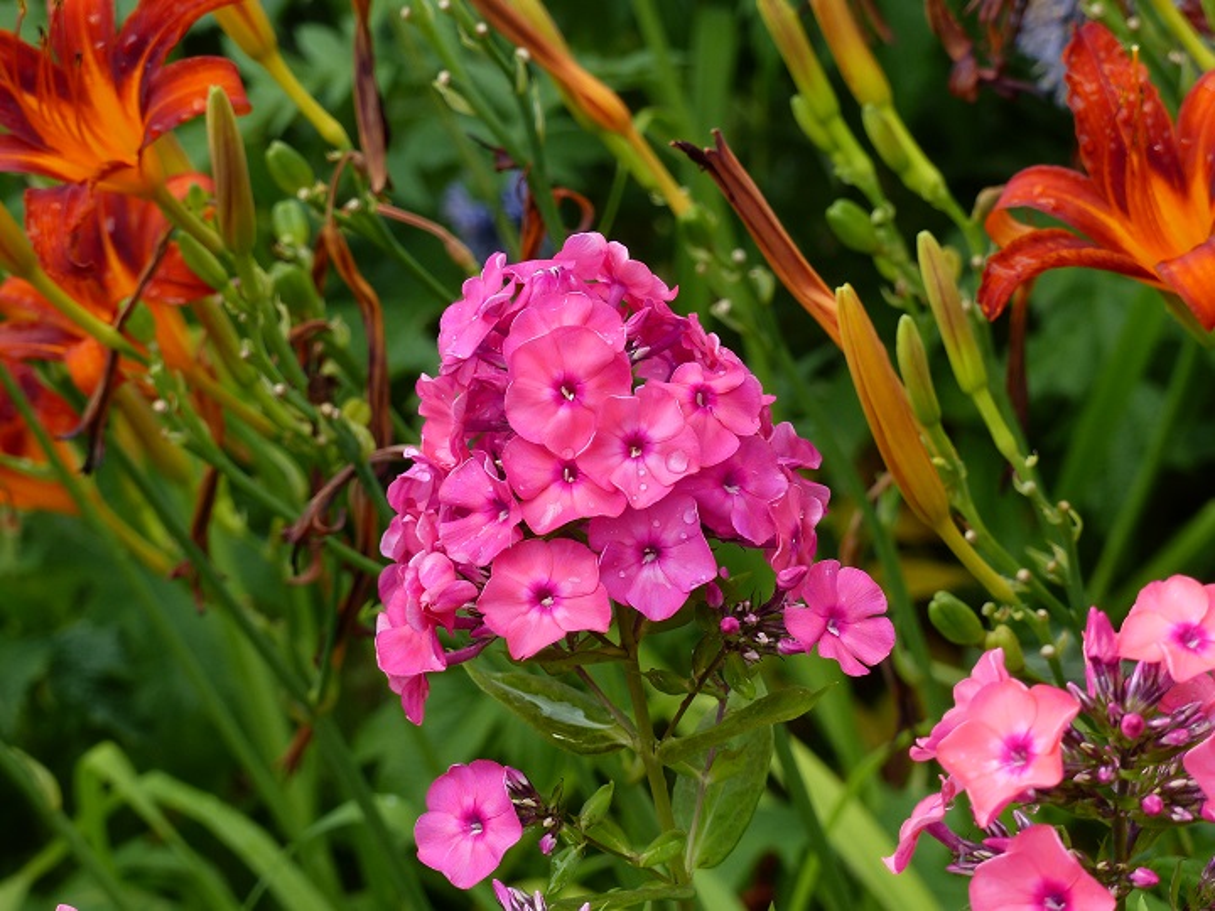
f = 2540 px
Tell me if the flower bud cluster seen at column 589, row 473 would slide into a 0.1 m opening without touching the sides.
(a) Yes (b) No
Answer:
a
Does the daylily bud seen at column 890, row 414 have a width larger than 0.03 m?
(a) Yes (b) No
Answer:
b
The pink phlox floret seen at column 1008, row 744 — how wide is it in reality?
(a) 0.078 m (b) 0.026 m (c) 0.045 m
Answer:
b
